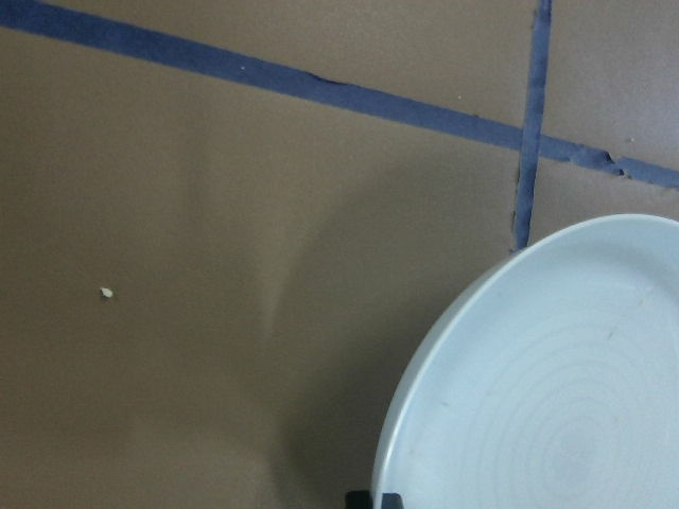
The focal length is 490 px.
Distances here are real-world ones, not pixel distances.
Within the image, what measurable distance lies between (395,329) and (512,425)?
0.059 meters

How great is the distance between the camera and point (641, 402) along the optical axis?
21.2 cm

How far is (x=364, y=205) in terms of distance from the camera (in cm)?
18.5

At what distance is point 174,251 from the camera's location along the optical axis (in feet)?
0.524

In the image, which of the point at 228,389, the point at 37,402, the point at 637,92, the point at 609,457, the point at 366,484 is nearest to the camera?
the point at 37,402

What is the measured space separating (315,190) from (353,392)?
0.077 m

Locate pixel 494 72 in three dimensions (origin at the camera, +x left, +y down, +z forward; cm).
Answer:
(-6.5, -7.7, 20.6)

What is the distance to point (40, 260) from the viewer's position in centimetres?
14.5

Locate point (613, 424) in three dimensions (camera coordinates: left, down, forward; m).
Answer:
(-0.116, 0.071, 0.209)

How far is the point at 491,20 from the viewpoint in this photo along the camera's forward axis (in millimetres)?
204

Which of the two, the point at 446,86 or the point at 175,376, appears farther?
the point at 446,86

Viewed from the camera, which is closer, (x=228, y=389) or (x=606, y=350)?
(x=228, y=389)

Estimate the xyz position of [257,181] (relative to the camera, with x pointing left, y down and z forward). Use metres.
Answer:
(0.028, -0.026, 0.169)

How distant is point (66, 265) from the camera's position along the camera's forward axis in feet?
0.485

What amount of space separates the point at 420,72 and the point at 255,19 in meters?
0.066

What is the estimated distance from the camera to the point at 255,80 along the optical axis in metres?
0.167

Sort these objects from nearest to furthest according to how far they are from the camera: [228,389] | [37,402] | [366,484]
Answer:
[37,402] < [228,389] < [366,484]

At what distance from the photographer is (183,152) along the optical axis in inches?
6.28

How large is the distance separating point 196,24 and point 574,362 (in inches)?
7.34

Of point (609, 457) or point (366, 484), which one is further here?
point (609, 457)

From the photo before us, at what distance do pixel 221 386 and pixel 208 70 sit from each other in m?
0.105

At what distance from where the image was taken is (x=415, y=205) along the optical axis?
0.635 feet

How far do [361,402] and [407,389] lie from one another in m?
0.030
